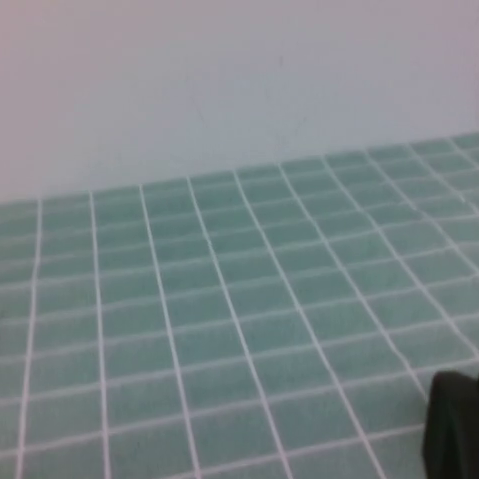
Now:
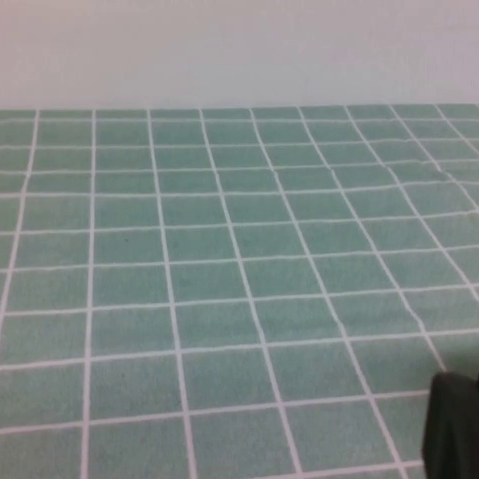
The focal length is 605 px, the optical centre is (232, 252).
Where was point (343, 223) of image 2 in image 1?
[329, 273]
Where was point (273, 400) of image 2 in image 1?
[276, 452]
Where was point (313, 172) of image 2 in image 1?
[297, 226]
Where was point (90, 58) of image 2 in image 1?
[83, 147]
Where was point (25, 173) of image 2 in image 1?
[34, 262]
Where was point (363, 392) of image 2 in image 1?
[357, 434]
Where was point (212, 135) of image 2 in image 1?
[201, 202]
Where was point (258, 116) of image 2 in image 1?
[242, 177]
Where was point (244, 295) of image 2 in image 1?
[242, 354]
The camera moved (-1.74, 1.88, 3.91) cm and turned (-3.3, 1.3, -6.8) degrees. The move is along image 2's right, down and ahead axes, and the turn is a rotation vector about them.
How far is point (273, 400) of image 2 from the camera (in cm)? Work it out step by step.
Match in image 1: (276, 452)
Lens distortion: small
Without the rotation = (276, 452) rotated by (3.3, -1.3, 6.8) degrees = (240, 417)
Shift in x = 240 - 273 = -33 px
Pixels from centre = 240 - 232 = 8 px
Depth = (focal length * move right - pixels from centre * move ahead) / shift = (605 * (-1.74) - 8 * 3.91) / (-33) = (-1052.7 - 31.28) / (-33) = -1083.98 / (-33) = 32.8 cm
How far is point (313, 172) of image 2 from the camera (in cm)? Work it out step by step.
Match in image 1: (297, 226)
Lens distortion: small
Without the rotation = (297, 226) rotated by (3.3, -1.3, 6.8) degrees = (288, 198)
Shift in y = 198 - 172 = 26 px
Pixels from centre = 198 - 252 = -54 px
Depth = (focal length * move down - pixels from centre * move ahead) / shift = (605 * 1.88 - (-54) * 3.91) / 26 = (1137.4 - (-211.14)) / 26 = 1348.54 / 26 = 51.9 cm
